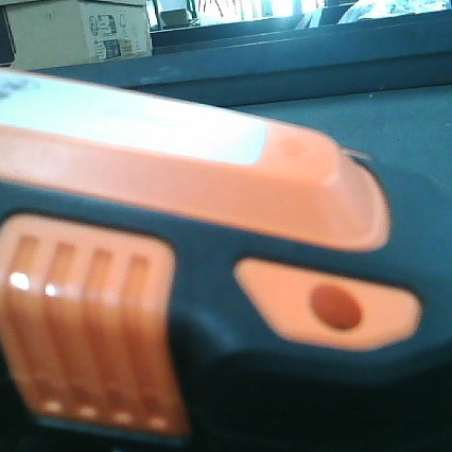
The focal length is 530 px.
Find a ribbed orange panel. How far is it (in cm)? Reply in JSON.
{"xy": [84, 332], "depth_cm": 6.2}
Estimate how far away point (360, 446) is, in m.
0.061
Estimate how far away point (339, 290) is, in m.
0.064
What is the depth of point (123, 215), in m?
0.067
